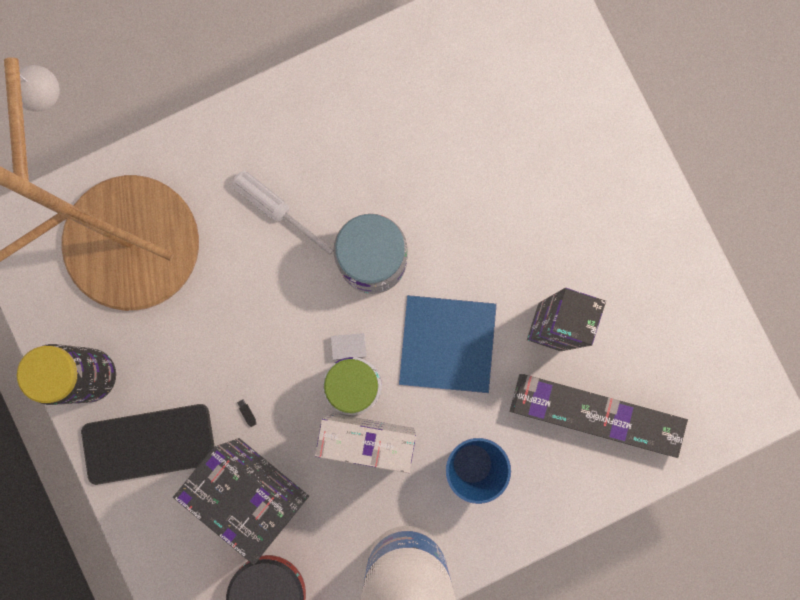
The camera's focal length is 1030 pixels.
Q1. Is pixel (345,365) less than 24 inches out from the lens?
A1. No.

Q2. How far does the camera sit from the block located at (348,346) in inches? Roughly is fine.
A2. 46

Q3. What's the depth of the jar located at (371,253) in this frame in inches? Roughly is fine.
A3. 42

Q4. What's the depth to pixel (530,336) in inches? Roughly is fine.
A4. 45

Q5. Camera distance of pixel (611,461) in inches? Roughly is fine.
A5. 46

